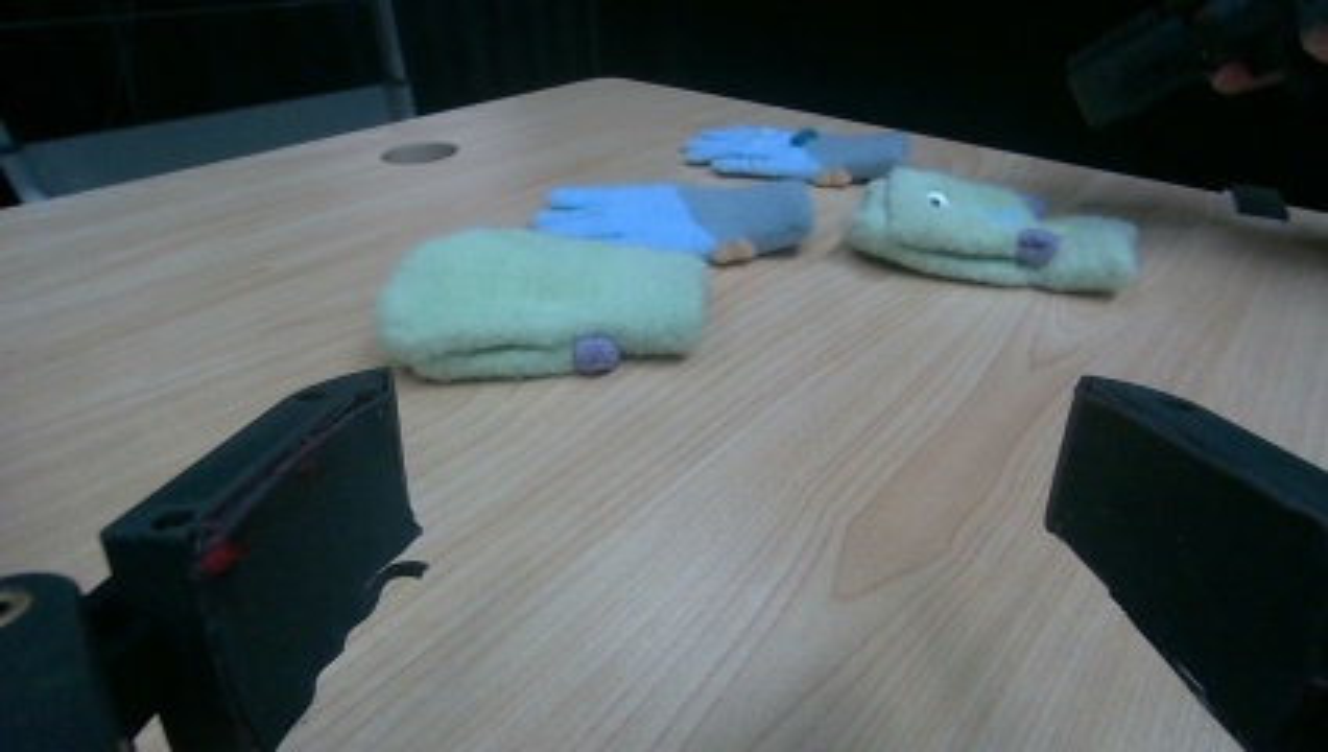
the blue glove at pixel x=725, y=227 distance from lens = 12.0 inches
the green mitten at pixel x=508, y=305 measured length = 4.2 inches
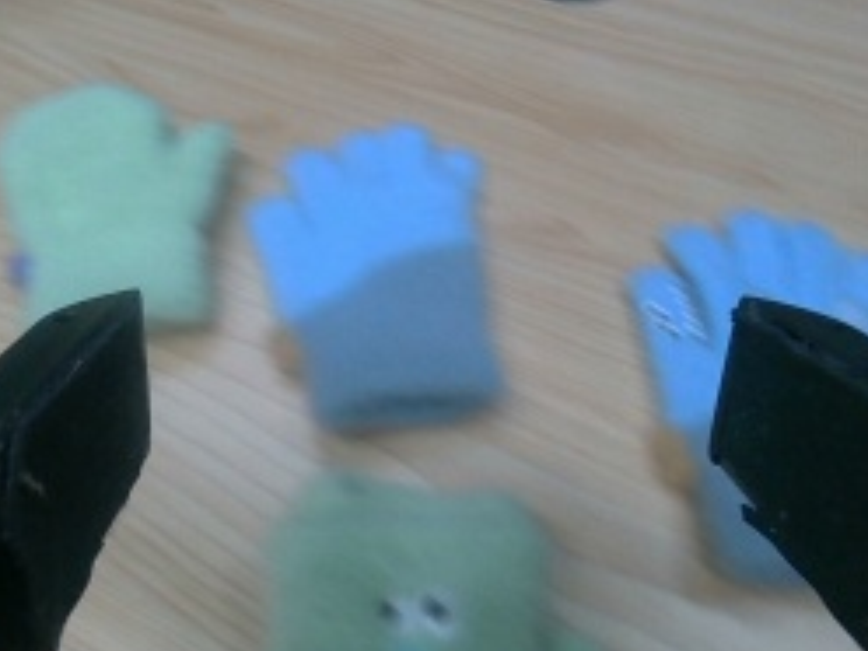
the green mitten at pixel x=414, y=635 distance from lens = 6.9 inches
